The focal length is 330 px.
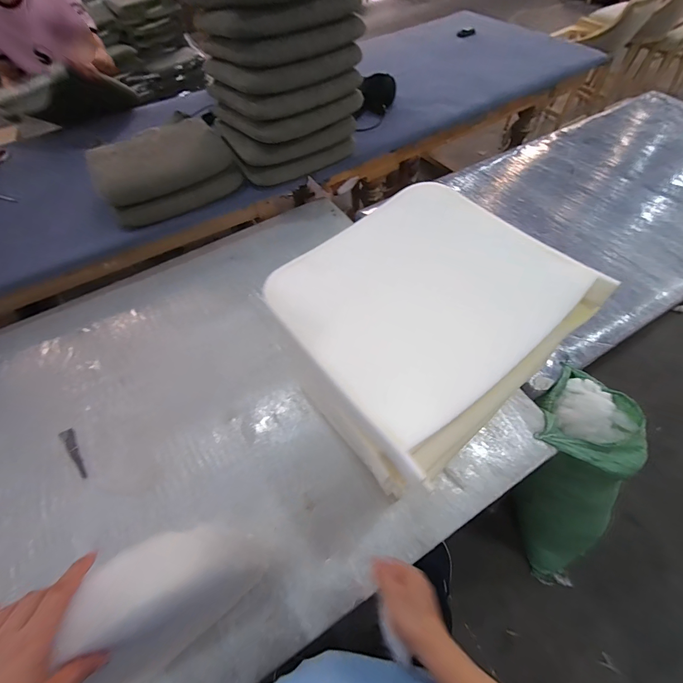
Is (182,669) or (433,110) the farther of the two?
(433,110)

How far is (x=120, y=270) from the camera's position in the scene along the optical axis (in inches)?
47.39

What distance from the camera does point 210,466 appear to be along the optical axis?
81.1 centimetres

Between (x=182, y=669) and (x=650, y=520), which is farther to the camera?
(x=650, y=520)

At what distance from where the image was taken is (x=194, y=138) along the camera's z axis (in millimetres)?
1178

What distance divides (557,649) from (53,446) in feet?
5.48

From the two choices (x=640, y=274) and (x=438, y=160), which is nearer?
(x=640, y=274)

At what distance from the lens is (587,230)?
115.3 centimetres

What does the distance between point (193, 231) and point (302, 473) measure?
95.9cm

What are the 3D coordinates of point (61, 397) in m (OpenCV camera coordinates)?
(-0.795, 0.159, 0.939)

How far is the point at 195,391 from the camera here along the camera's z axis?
91.9 centimetres

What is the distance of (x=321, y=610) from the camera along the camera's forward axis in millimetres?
652

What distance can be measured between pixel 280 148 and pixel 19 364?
1.07m

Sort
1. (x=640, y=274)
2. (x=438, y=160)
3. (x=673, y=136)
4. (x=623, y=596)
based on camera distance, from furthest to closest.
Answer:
(x=438, y=160)
(x=673, y=136)
(x=623, y=596)
(x=640, y=274)

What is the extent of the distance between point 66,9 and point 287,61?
120.6cm

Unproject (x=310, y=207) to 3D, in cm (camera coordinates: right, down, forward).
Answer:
(-12.1, -52.2, 129.0)

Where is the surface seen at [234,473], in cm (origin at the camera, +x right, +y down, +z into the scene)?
(-25.8, 31.9, 79.9)

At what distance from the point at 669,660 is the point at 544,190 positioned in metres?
1.68

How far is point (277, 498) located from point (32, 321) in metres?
1.05

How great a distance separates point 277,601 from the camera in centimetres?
66.1

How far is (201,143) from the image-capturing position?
1194 millimetres

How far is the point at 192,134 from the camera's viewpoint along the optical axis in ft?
3.89

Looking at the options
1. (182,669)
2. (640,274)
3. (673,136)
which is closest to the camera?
(182,669)
